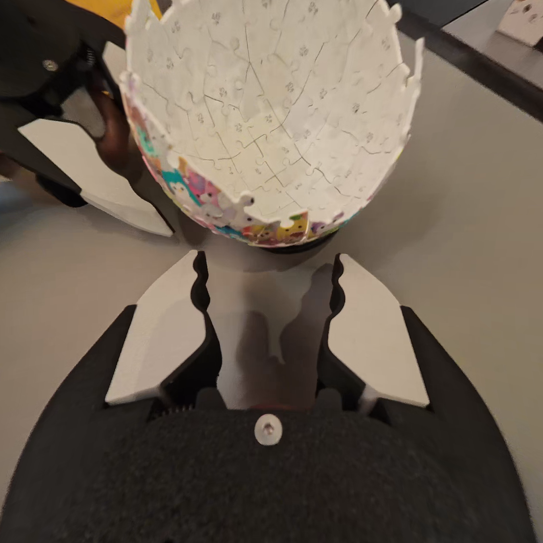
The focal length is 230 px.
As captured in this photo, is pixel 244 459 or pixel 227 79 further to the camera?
pixel 227 79

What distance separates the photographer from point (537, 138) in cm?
15.5

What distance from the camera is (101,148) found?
0.589 feet

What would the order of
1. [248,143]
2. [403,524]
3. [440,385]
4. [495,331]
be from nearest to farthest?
[403,524], [440,385], [495,331], [248,143]

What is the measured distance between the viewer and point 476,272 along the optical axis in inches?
5.41

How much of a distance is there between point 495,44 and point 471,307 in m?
0.22

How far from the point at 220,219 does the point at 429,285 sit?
0.13 metres

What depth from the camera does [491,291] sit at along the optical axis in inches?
5.22

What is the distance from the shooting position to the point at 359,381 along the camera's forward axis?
63 millimetres

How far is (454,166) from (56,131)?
255 millimetres

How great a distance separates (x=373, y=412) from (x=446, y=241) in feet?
0.43

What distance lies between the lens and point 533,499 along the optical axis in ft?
0.34

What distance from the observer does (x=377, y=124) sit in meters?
0.12

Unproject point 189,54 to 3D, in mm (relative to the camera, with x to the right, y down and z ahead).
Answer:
(-43, -115, 121)

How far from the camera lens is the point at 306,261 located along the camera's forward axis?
16.2 centimetres

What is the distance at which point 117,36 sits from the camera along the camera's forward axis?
151 mm

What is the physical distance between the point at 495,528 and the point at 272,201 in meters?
0.17

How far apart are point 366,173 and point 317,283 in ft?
0.24

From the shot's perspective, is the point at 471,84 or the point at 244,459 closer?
the point at 244,459

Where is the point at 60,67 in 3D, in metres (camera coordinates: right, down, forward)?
(-0.122, -0.118, 0.133)

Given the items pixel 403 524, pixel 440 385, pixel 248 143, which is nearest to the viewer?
pixel 403 524

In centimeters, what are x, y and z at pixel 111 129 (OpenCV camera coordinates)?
(-12.4, -11.0, 17.9)
